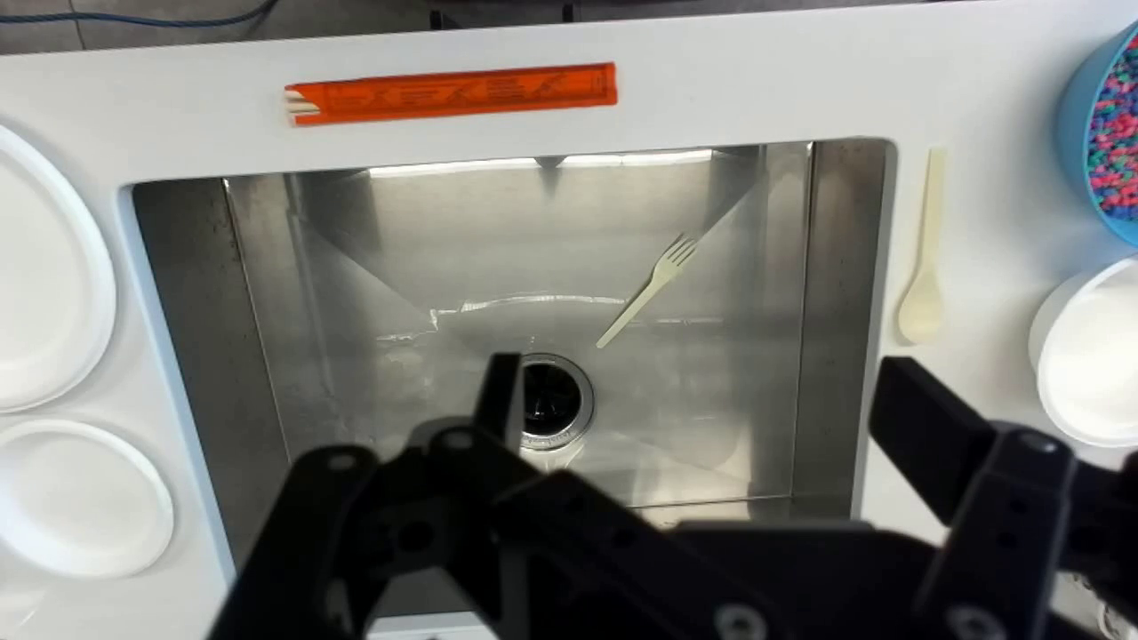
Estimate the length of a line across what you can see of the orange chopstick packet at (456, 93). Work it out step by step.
True span: about 22.3 cm
Edge pixels: (287, 105), (616, 83)
Span in pixels = sqrt((616 - 287)^2 + (105 - 83)^2) = 330 px
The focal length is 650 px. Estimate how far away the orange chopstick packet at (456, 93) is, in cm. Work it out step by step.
Distance = focal length * true span / span in pixels = 650 * 22.3 / 330 = 43.9 cm
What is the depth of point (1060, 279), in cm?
50.0
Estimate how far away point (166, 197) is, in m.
0.51
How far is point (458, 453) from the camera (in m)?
0.11
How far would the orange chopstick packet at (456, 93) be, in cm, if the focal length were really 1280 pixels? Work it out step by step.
Distance = focal length * true span / span in pixels = 1280 * 22.3 / 330 = 86.5 cm
